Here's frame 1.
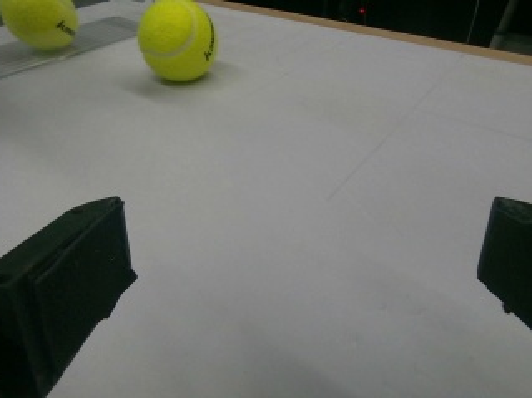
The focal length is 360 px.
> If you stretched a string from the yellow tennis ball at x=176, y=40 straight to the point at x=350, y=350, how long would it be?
Taking depth into account, the yellow tennis ball at x=176, y=40 and the point at x=350, y=350 are 0.253 metres apart.
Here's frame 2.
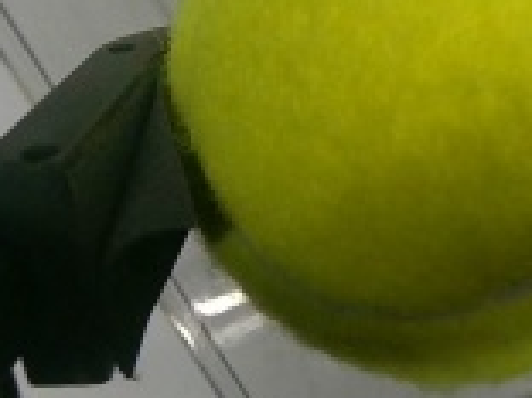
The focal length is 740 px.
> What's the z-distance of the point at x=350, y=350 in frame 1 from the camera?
The estimated depth of the point at x=350, y=350 in frame 1 from the camera is 0.135 metres.
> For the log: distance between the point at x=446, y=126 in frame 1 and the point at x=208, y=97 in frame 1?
The distance from the point at x=446, y=126 in frame 1 to the point at x=208, y=97 in frame 1 is 0.185 metres.
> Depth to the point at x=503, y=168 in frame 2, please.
The distance between the lens and the point at x=503, y=168 in frame 2 is 0.067 metres.
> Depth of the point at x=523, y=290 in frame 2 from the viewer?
The point at x=523, y=290 in frame 2 is at a depth of 0.074 metres.
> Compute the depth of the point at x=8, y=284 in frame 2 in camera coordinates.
The point at x=8, y=284 in frame 2 sits 0.081 metres from the camera.
